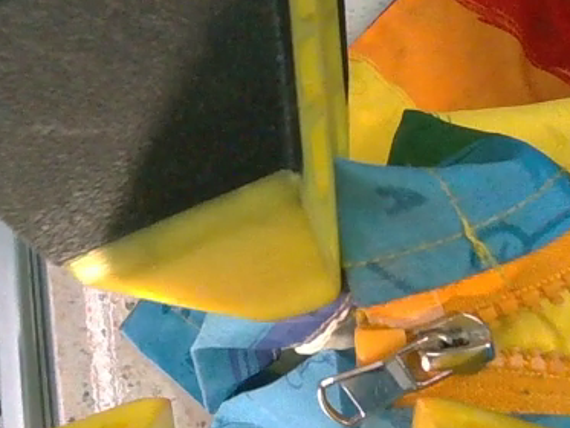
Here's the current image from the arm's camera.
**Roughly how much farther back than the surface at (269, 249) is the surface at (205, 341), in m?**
0.059 metres

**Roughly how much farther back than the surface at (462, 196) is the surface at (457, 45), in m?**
0.162 metres

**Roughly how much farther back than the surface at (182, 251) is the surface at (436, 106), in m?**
0.170 metres

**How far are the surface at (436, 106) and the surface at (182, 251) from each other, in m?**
0.192 metres

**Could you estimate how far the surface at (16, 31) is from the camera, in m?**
0.065 metres

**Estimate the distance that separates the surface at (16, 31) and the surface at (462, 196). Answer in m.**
0.063 metres

